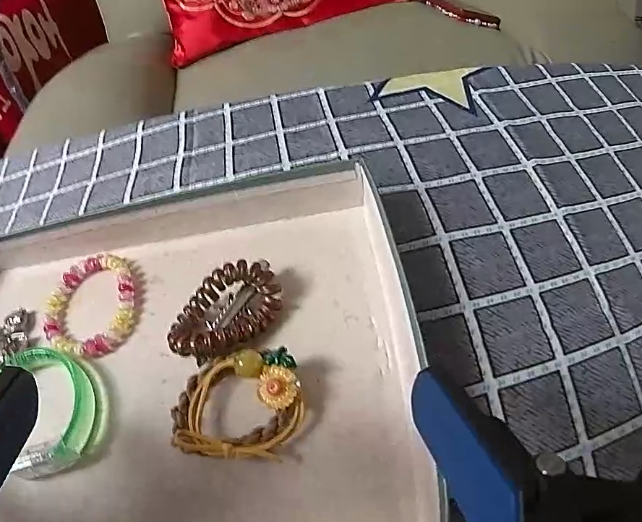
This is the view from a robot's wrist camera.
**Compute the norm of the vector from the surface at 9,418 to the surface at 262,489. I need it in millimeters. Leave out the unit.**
118

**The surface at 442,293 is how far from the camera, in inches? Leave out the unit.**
8.7

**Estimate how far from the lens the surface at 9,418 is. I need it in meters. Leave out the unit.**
0.080

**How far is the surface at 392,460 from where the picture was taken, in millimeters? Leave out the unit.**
173

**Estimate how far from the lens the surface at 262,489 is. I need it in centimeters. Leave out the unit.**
17.0

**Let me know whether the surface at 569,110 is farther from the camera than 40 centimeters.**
no

